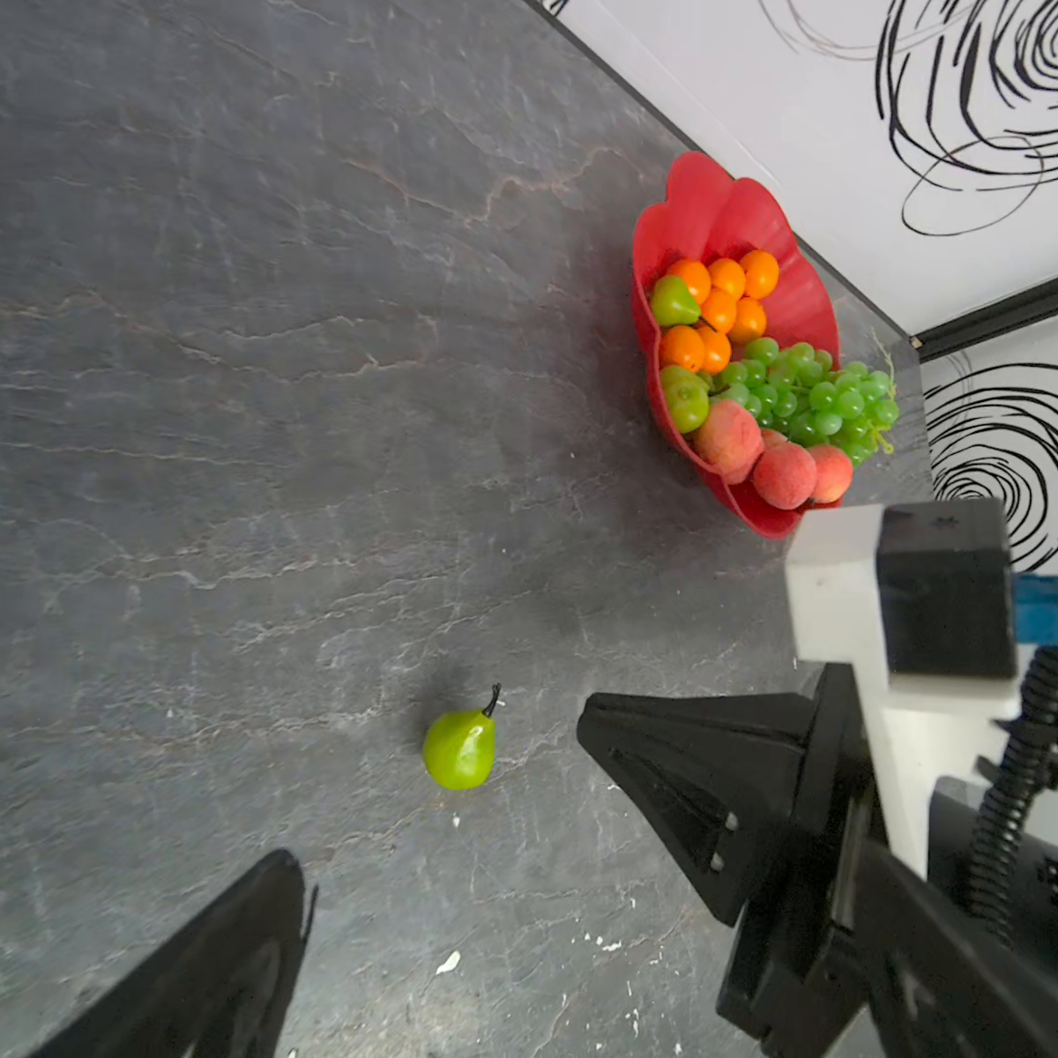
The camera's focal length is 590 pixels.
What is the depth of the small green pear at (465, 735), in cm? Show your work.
Physical size ≈ 2.9 cm
Edges: (427, 733), (494, 738)
Apparent size = √((494 − 427)² + (738 − 733)²) = 67 px
Distance from the camera = focal length × physical size / apparent size = 590 × 2.9 / 67 = 25.5 cm
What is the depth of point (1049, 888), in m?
0.158
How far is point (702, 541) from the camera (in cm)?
41.8
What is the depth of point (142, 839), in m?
0.199
